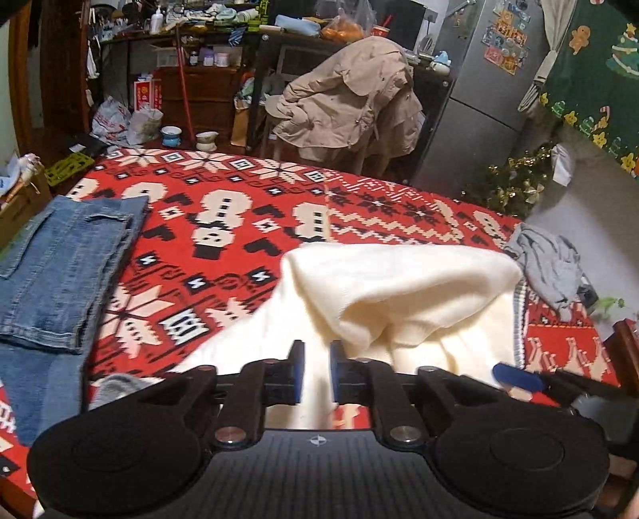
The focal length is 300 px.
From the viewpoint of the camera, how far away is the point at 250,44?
3.832ft

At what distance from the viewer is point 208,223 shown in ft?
1.145

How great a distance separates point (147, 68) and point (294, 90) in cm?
139.7

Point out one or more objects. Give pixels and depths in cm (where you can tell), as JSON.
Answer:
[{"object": "tan coat", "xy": [352, 99], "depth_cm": 86.4}, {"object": "cream sweater", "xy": [403, 295]}]

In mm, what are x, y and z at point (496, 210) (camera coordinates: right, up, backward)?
(922, 356, -1322)

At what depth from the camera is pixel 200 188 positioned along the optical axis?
39.7cm

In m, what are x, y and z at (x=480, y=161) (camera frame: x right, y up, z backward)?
(0.920, 0.675, -1.421)

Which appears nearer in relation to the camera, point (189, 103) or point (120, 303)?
point (120, 303)

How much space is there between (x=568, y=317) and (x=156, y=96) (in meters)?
2.115

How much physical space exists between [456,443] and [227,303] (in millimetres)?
255

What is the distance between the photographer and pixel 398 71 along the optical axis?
735mm

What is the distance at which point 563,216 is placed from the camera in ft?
3.434

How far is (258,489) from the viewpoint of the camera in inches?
1.74

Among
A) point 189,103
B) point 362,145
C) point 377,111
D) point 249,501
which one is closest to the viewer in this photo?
point 249,501

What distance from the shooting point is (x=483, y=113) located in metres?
1.210

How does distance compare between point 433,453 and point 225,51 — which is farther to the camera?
point 225,51

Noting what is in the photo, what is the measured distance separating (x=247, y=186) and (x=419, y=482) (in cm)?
43.8

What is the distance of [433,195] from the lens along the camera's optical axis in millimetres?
552
